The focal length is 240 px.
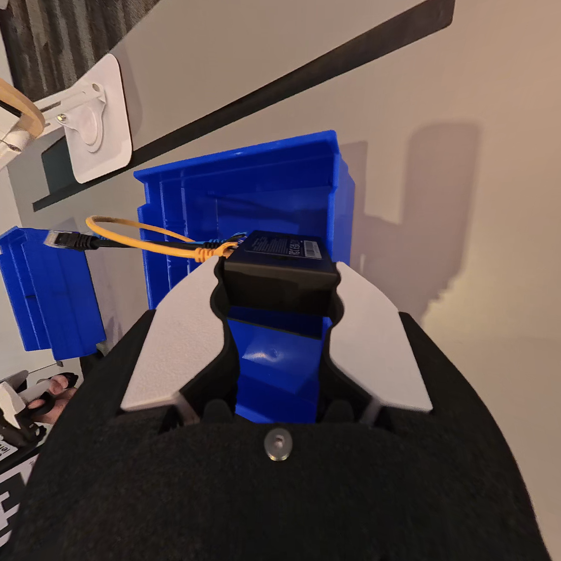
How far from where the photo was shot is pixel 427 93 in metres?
0.192

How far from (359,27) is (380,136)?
94mm

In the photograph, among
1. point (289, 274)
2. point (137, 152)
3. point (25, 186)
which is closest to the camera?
point (289, 274)

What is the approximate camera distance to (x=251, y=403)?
305 millimetres

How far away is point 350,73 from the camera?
216 mm

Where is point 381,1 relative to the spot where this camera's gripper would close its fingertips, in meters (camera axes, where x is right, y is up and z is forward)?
(0.085, 0.222, 0.053)

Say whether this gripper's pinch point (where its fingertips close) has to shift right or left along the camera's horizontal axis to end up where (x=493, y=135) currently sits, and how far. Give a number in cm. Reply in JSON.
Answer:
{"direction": "right", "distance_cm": 16.0}

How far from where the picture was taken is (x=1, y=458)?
39.3 centimetres

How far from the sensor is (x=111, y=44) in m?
1.465

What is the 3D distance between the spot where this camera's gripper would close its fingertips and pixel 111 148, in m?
0.465

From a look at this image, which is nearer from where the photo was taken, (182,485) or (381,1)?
(182,485)

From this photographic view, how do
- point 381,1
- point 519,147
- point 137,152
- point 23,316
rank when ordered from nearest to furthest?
point 519,147, point 381,1, point 137,152, point 23,316

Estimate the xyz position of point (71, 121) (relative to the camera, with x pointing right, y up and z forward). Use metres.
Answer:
(-0.407, 0.310, 0.458)

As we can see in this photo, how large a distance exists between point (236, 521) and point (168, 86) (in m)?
0.454

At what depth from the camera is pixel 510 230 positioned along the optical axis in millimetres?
182

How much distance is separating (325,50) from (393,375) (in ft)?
0.954

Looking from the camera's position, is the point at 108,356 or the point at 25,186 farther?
the point at 25,186

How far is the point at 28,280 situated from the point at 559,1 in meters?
0.962

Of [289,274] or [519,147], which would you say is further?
[519,147]

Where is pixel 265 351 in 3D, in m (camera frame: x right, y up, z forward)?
(-0.020, -0.098, 0.324)

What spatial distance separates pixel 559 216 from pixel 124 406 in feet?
0.891

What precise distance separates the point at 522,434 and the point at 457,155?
0.791 ft

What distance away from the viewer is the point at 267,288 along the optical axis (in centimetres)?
11.3

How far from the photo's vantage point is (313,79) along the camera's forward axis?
0.765 ft

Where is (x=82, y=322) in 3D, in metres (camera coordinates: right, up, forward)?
(-0.457, -0.097, 0.543)

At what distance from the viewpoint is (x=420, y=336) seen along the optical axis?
8.0 cm

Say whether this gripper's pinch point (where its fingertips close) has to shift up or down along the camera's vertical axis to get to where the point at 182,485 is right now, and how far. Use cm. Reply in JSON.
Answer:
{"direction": "down", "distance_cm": 4.7}
